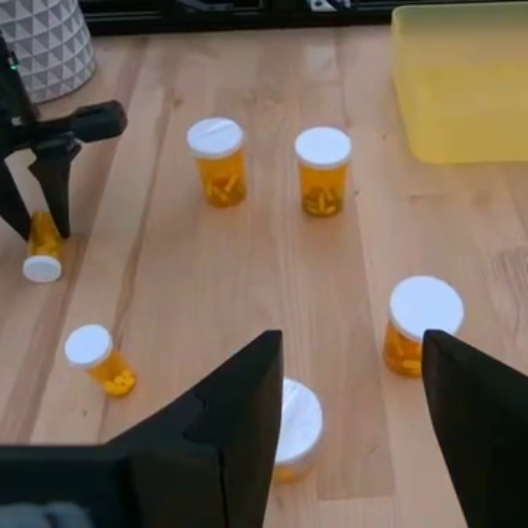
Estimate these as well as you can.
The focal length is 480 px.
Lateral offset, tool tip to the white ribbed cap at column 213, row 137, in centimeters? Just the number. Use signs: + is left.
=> 8.6
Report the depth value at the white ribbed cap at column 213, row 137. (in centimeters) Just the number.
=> 38.5
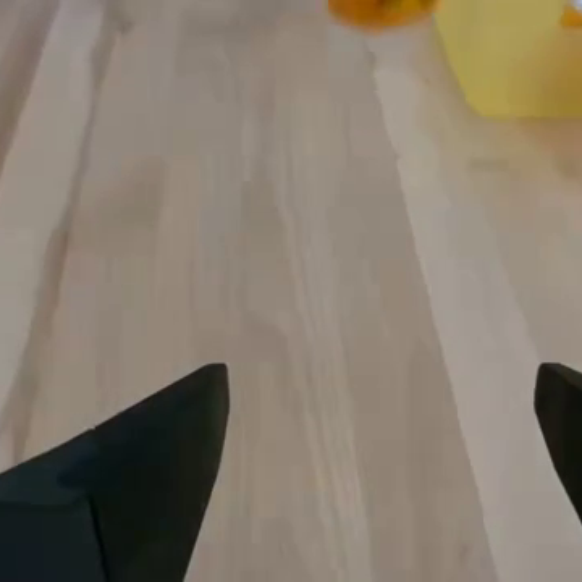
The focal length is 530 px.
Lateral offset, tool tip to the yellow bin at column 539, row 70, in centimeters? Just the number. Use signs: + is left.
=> -12.1
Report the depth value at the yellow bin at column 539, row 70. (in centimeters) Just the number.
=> 32.9
